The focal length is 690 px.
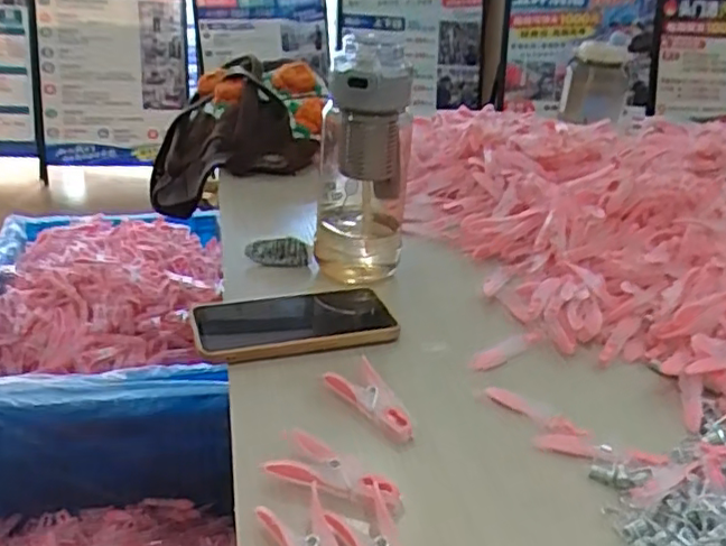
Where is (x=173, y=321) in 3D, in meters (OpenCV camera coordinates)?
(-0.320, 0.081, 1.163)

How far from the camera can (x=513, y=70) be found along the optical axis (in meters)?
2.51

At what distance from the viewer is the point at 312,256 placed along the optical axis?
643 mm

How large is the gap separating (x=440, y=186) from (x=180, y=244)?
0.73 m

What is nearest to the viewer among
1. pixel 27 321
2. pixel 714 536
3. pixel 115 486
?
pixel 714 536

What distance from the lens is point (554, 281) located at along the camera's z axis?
2.042 ft

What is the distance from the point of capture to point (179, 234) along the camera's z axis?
1.43 metres

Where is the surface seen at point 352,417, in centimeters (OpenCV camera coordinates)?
(-0.7, 9.5, 45.5)

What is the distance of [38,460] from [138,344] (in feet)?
0.74

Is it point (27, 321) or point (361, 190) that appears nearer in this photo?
point (361, 190)

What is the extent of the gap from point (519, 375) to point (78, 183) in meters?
2.53

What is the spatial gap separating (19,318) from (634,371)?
3.301 ft

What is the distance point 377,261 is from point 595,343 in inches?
7.80

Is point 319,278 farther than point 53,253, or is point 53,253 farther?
point 53,253

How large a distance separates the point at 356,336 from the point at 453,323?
96mm

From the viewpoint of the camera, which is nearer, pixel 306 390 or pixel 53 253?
pixel 306 390

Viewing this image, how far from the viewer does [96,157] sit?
2617 mm

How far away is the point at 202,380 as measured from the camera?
1012mm

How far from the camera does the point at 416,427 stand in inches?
17.52

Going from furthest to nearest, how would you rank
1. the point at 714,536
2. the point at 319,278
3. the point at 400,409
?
the point at 319,278 → the point at 400,409 → the point at 714,536

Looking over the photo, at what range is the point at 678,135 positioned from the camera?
3.541ft

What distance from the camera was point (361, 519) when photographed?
381 millimetres

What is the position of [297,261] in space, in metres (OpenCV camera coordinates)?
(-0.061, -0.010, 0.643)
